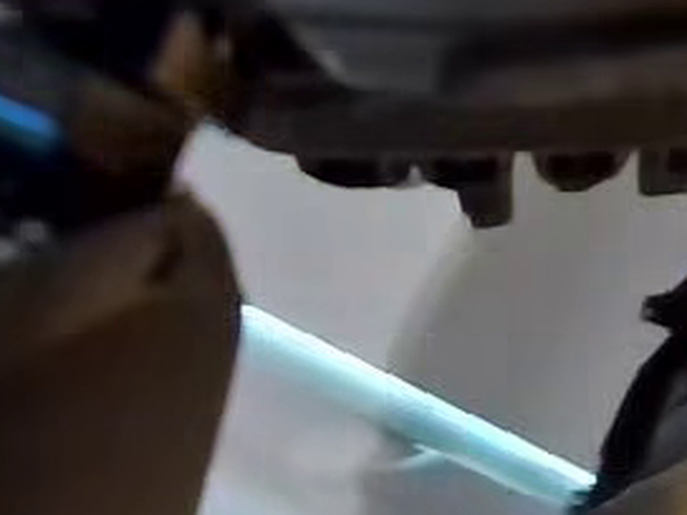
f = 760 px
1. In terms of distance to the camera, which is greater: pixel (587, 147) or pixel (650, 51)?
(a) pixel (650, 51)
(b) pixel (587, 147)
b
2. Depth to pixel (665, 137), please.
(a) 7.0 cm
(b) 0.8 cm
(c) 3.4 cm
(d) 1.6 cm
a
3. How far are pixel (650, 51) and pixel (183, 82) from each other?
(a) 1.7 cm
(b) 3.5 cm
b
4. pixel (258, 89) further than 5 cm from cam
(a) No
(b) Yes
b
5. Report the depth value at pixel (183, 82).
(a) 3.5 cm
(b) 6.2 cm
b
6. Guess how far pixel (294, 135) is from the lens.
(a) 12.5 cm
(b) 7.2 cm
b
